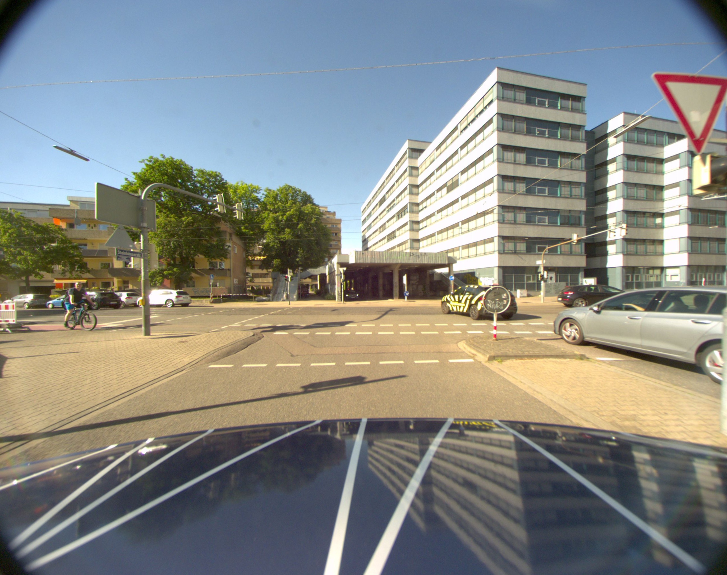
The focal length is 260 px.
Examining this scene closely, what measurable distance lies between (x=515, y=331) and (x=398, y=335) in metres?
4.14

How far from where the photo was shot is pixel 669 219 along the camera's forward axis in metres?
35.3

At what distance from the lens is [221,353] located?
6463mm

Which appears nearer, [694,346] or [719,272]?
[694,346]

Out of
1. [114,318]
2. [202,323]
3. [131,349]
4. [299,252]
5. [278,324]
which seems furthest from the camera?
[299,252]

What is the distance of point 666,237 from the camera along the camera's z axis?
1398 inches

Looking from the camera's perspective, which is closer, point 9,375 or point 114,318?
point 9,375

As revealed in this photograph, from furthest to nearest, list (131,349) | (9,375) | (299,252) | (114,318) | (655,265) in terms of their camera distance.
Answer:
(299,252) → (655,265) → (114,318) → (131,349) → (9,375)

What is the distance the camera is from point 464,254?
38.5m

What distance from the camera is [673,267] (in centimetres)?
3544

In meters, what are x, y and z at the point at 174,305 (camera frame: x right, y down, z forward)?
(-17.33, 1.36, 23.22)

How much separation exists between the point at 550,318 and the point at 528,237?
25.3 meters

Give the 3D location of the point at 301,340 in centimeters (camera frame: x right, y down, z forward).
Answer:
(-201, 159, 804)

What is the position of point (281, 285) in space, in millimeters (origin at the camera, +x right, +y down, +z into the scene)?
(-12874, -799, 39199)

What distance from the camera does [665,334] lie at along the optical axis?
436 centimetres

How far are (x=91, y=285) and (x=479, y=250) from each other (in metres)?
55.5

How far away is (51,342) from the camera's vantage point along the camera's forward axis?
808 centimetres

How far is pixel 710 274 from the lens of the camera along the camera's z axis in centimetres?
3515

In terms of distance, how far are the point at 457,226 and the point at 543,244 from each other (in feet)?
40.1

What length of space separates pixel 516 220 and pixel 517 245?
3.18 m

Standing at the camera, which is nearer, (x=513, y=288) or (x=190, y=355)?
(x=190, y=355)

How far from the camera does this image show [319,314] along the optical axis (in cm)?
1517

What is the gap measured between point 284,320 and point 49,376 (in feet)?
26.6
